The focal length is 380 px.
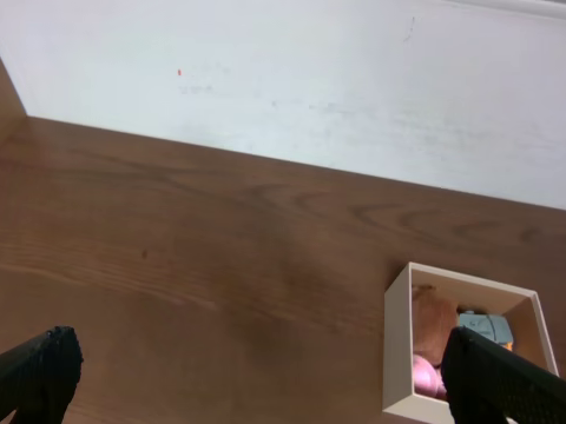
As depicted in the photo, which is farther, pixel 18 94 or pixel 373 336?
pixel 18 94

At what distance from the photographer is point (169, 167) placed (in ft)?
2.462

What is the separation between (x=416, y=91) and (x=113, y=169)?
57.0 centimetres

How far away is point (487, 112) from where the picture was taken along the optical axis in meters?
0.661

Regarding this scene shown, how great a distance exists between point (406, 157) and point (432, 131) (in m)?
0.074

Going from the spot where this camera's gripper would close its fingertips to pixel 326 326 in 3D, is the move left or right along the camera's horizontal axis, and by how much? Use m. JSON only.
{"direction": "right", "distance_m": 0.074}

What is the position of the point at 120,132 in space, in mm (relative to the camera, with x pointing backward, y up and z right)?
(-792, 170, -346)

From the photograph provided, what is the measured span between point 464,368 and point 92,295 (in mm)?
598

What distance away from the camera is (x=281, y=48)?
23.86 inches

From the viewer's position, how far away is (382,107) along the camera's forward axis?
675mm

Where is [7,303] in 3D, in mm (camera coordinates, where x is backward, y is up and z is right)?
(-545, -138, -416)

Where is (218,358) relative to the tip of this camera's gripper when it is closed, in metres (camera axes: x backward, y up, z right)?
(-0.450, -0.178, -0.085)

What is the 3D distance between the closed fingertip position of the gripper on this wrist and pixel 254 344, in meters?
0.500

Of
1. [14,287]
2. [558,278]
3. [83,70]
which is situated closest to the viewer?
[14,287]

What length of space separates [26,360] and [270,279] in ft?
1.863

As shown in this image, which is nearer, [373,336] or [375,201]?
[373,336]

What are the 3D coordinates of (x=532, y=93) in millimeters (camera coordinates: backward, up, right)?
(-625, 186, 389)

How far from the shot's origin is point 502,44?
1.865ft

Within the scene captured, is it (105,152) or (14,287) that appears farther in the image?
(105,152)

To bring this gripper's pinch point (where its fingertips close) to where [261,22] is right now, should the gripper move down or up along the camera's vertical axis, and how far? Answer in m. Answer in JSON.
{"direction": "up", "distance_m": 0.320}

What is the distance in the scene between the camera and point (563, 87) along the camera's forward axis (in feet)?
2.012

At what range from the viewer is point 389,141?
0.737 metres

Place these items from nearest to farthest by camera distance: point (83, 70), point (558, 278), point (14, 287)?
point (14, 287), point (83, 70), point (558, 278)

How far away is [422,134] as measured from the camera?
71.3cm

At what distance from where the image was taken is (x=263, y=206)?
726mm

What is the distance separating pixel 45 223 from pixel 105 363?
0.922 ft

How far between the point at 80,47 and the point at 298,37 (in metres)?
0.379
